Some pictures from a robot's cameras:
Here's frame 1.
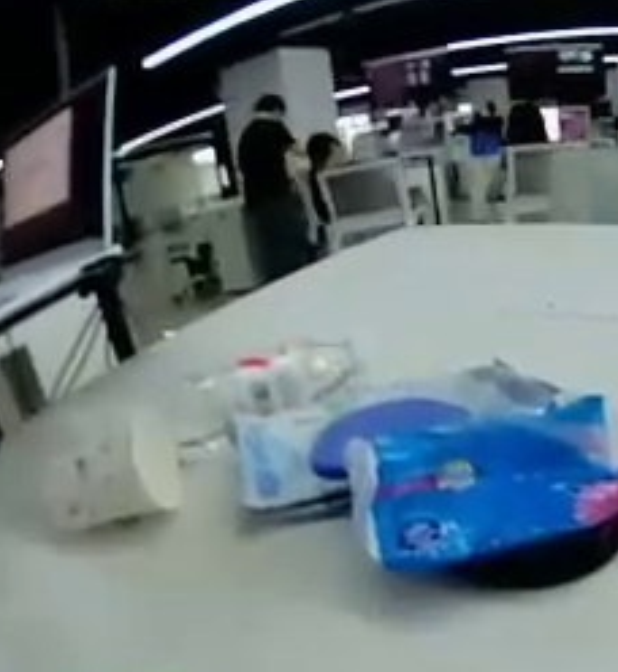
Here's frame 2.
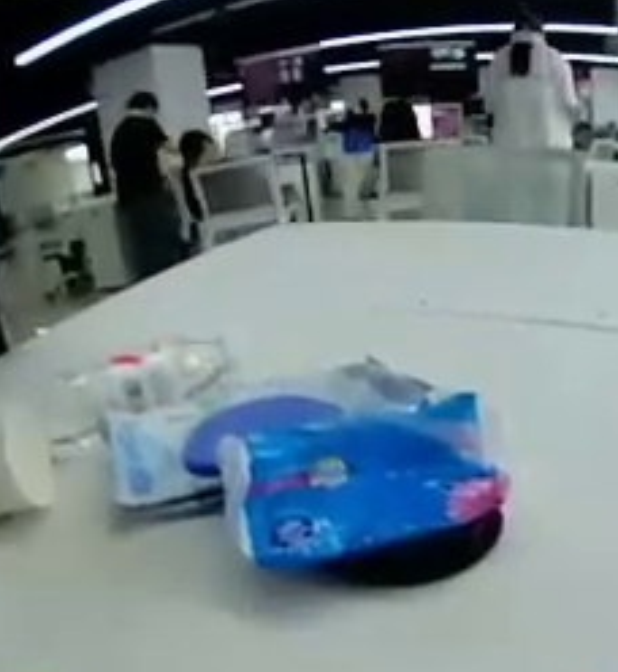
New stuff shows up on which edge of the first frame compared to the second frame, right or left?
left
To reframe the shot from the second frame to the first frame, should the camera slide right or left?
left
